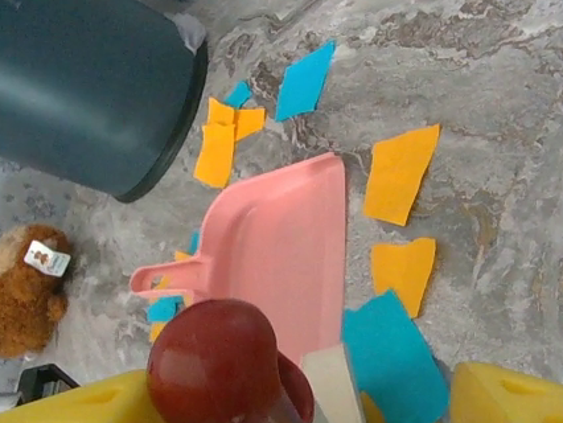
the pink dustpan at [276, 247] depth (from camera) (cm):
38.2
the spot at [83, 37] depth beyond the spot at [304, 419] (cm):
41.4
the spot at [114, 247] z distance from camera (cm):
63.1
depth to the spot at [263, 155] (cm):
43.7
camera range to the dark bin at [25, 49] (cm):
47.5
